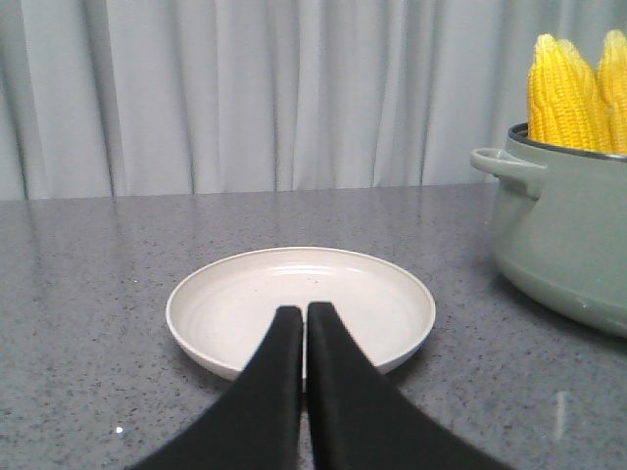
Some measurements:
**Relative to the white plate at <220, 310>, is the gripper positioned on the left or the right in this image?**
Right.

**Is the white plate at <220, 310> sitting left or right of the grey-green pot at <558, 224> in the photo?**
Left.

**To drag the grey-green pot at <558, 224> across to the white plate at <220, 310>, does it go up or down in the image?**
Down.

